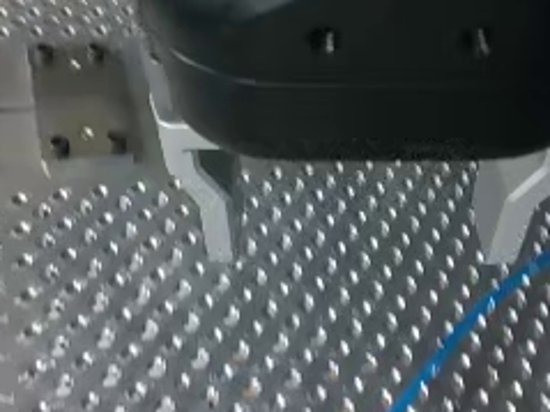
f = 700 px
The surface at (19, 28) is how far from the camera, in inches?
It's 18.0 in away.
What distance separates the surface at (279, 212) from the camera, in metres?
I'd say 0.396 m.
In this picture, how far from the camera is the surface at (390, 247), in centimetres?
It's roughly 39.1 cm from the lens.
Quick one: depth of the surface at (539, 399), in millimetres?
Estimated at 345 mm.
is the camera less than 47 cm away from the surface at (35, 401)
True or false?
True.
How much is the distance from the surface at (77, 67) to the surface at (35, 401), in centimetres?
That's roughly 21.6 cm.
